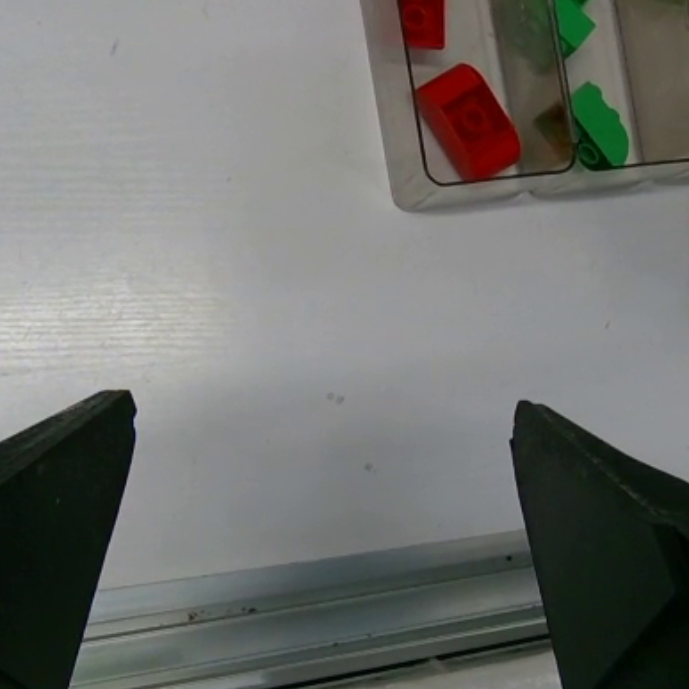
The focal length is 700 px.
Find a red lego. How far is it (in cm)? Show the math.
Pixel: (476, 132)
Endpoints: (440, 143), (499, 105)
Size in pixels = sqrt((499 - 440)^2 + (143 - 105)^2) = 70 px
True size ≈ 3.6 cm
Distance from the camera = focal length * true size / size in pixels = 700 * 3.6 / 70 = 36.0 cm
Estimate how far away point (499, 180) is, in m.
0.350
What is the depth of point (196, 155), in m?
0.359
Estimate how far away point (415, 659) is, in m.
0.379
